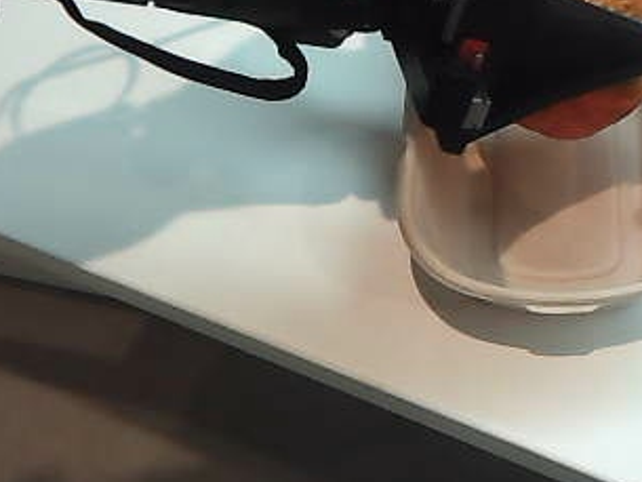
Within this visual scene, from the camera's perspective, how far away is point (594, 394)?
0.337 metres

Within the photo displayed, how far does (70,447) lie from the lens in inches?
44.82

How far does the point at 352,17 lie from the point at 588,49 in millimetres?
70

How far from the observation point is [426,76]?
26.0cm

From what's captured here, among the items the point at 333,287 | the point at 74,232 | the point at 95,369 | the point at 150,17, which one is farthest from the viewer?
the point at 95,369

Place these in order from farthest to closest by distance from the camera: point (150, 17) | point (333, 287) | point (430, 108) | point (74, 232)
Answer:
point (150, 17) > point (74, 232) > point (333, 287) > point (430, 108)

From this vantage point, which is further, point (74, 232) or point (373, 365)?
point (74, 232)

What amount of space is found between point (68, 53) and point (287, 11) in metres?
0.212

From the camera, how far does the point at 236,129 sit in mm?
423

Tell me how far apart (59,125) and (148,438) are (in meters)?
0.743

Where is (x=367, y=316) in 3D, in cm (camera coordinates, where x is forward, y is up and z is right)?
(36.9, -2.9, 1.8)

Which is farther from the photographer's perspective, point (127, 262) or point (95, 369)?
point (95, 369)

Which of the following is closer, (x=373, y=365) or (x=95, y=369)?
(x=373, y=365)

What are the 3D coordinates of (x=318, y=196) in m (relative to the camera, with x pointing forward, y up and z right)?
(0.400, 0.018, -0.001)

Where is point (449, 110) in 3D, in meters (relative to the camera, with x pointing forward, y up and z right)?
(0.262, 0.036, 0.035)

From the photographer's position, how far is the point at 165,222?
407mm

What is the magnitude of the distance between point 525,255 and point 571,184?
38 mm

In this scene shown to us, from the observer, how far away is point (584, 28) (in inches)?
10.69

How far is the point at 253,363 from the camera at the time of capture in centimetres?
114.1

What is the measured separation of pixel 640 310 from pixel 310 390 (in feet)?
2.597

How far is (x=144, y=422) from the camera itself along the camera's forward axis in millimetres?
1135

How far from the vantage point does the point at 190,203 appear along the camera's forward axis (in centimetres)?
41.0

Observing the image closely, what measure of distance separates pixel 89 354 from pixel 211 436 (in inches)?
7.44
